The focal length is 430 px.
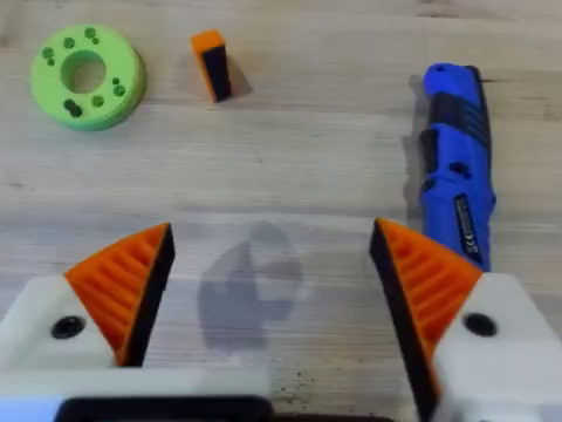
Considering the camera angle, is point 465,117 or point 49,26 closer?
point 465,117

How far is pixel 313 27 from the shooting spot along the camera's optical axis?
37.9 cm

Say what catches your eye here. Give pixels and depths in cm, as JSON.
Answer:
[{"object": "lime-green disc", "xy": [88, 76], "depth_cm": 36.5}, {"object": "blue screwdriver", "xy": [459, 176], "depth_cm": 32.9}]

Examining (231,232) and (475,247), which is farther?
(231,232)

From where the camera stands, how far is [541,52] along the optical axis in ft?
1.255

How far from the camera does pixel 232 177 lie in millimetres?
361

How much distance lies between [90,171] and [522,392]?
0.344 m

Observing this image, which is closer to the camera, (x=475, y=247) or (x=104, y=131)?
(x=475, y=247)

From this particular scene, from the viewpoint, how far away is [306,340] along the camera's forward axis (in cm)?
34.8

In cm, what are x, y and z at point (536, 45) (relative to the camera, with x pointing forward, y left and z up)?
(38.3, -22.6, 14.7)

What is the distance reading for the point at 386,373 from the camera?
1.141 feet

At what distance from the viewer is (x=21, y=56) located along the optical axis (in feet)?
1.203

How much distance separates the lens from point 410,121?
0.372 metres

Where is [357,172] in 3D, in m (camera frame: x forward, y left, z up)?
(0.366, -0.065, 0.032)

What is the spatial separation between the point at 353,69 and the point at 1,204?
32.1cm

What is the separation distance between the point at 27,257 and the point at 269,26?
0.286 m

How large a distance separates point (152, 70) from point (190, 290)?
19.2cm

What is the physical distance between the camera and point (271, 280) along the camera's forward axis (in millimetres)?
353
